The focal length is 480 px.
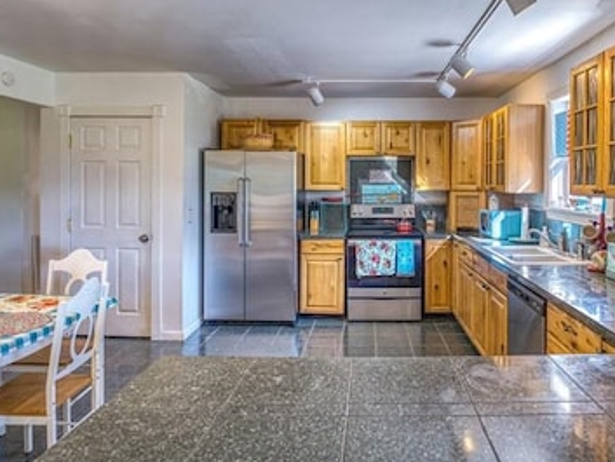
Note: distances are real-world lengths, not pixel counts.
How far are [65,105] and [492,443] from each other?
4683 millimetres

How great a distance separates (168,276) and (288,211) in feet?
4.11

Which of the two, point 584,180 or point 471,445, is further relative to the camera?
point 584,180

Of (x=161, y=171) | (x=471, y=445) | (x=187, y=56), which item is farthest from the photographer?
(x=161, y=171)

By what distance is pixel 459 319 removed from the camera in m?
4.65

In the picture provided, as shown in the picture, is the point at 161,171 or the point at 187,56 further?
the point at 161,171

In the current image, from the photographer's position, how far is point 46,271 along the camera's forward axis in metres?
4.88

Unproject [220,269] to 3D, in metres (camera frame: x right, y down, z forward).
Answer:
(-0.84, 0.36, 5.01)

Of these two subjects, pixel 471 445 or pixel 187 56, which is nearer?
pixel 471 445

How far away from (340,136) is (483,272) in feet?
7.75

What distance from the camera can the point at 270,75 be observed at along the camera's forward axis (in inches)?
171

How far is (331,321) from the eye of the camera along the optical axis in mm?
5048

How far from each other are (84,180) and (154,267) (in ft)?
3.36

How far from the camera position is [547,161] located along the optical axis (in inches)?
151

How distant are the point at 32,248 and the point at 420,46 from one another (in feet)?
14.5

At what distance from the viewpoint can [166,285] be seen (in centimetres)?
457

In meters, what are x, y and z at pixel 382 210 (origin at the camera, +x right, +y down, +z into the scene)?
(0.87, -0.25, 5.30)

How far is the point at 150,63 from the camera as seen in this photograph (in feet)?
13.3

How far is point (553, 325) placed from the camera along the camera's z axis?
2.26 m

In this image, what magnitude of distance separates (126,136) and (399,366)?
12.6 feet

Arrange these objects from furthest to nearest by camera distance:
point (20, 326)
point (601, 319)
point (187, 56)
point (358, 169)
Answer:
1. point (358, 169)
2. point (187, 56)
3. point (20, 326)
4. point (601, 319)

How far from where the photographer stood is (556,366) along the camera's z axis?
135 centimetres

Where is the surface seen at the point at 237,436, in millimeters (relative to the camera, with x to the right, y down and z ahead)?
(-138, 428, 1078)
